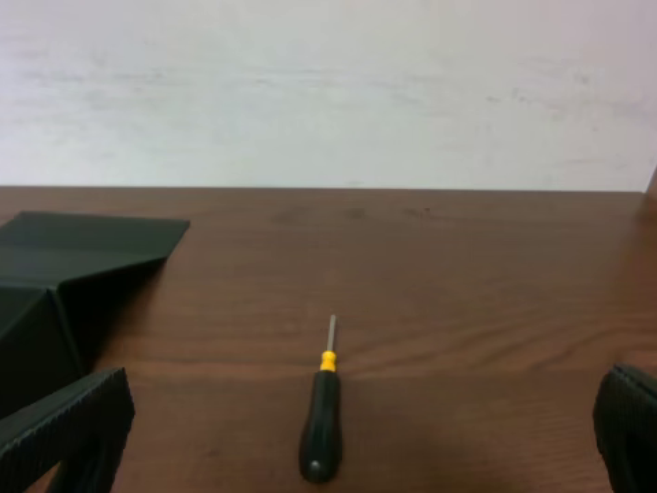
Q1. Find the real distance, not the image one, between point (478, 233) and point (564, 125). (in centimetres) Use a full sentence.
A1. Point (564, 125) lies at a distance from point (478, 233) of about 22.0 centimetres.

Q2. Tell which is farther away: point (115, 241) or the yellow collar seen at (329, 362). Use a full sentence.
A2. For point (115, 241) versus the yellow collar seen at (329, 362), the deeper object is point (115, 241).

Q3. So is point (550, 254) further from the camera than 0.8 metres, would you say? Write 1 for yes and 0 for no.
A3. 0

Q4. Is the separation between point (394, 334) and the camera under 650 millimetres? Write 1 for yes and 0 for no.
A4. 1

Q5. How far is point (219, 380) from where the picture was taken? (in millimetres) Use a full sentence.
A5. Point (219, 380) sits 319 millimetres from the camera.

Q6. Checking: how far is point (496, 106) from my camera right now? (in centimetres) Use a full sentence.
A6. Point (496, 106) lies at roughly 57.8 centimetres from the camera.

